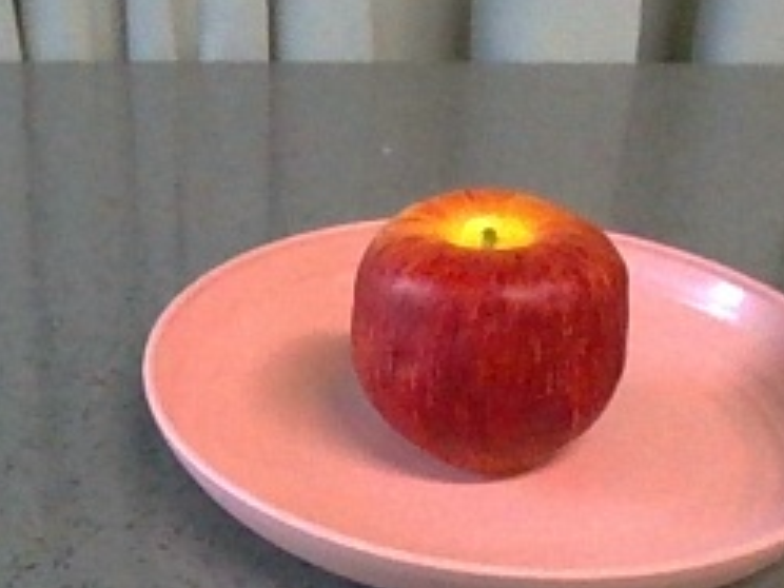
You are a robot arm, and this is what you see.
* **width (the apple):** 7 cm.
